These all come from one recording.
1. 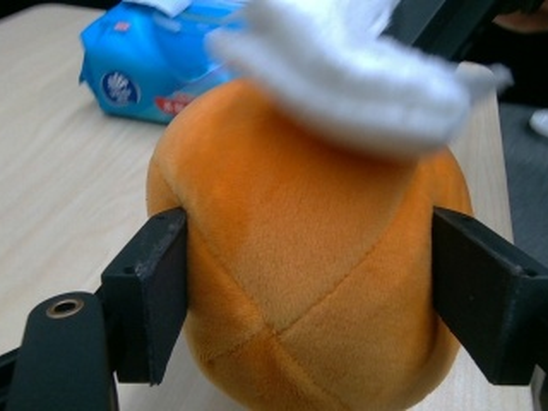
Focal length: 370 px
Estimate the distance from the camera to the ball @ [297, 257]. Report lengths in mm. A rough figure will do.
~76 mm
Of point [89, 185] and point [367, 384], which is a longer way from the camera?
Point [89, 185]
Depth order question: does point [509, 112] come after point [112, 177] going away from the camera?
Yes
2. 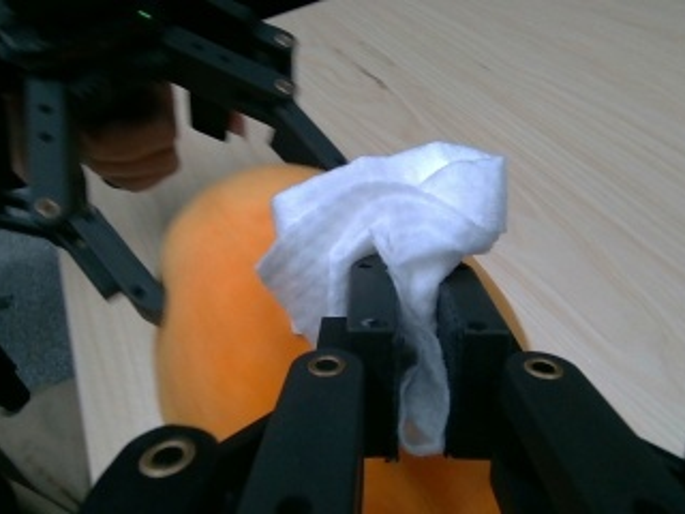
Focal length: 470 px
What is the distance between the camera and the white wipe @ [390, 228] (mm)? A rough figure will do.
~90 mm
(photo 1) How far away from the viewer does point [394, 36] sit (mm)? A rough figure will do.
~76 mm
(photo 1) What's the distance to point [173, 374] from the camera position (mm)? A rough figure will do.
~173 mm
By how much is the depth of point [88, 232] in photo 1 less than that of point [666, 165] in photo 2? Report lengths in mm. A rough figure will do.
44 mm
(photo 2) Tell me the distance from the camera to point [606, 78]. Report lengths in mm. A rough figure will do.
~345 mm
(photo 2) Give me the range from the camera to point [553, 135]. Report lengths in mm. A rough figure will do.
~310 mm
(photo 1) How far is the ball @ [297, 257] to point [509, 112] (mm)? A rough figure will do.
~1754 mm
